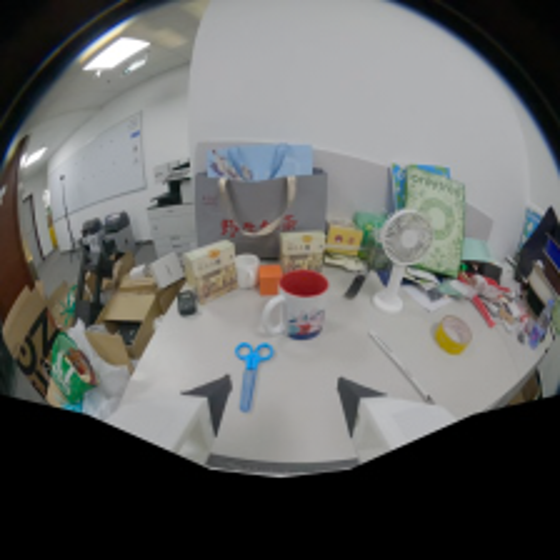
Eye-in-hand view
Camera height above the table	28.6 cm
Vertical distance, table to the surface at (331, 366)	0.0 cm
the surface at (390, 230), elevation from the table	16.9 cm
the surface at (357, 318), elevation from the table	0.0 cm
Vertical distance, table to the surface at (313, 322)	4.0 cm
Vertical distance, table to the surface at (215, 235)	9.4 cm
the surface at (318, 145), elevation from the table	31.9 cm
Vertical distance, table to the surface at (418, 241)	15.5 cm
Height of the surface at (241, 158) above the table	28.2 cm
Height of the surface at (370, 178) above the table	23.5 cm
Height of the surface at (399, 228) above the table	17.5 cm
